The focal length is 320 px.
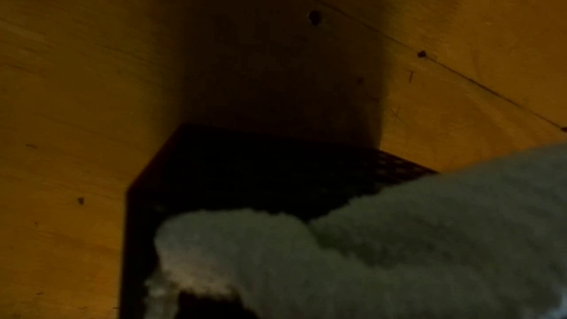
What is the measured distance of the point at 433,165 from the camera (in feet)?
0.796

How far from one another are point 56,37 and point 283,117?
131 mm

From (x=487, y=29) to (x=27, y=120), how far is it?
29.5 cm

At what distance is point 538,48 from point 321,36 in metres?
0.167

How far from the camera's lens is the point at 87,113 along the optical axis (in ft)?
0.606

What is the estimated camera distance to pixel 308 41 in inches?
7.95

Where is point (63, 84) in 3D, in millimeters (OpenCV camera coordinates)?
(-122, -42, 179)

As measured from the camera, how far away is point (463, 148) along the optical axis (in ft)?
0.803

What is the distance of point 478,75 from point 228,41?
17.6 centimetres

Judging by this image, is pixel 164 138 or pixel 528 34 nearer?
pixel 164 138

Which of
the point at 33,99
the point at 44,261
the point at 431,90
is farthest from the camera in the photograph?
the point at 431,90

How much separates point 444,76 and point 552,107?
102 mm

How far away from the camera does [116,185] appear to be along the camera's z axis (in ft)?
0.647

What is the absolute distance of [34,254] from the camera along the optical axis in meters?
0.196

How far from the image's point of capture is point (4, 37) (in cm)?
16.8

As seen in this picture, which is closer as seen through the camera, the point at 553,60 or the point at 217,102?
the point at 217,102

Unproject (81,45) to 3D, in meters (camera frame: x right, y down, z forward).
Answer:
(-0.110, -0.063, 0.176)

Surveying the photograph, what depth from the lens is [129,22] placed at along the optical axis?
0.179m

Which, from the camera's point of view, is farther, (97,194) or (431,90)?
(431,90)

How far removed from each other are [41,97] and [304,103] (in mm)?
149

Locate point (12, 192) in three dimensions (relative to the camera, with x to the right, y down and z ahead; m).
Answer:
(-0.156, 0.018, 0.186)

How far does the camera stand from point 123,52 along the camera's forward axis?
18.2 centimetres

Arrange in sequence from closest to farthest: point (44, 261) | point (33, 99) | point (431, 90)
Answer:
point (33, 99) → point (44, 261) → point (431, 90)
